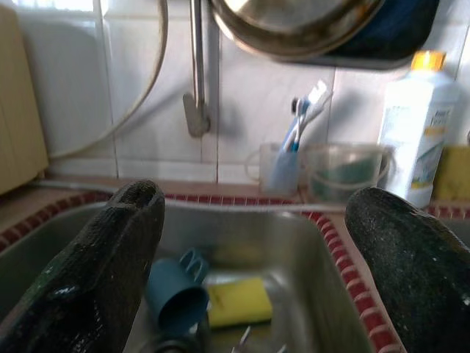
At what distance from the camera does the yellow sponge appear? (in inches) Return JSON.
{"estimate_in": 17.5}
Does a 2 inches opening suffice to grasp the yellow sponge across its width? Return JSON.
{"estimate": false}
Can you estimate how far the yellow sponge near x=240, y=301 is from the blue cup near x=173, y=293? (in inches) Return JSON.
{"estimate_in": 4.3}
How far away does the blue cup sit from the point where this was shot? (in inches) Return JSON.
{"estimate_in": 15.6}
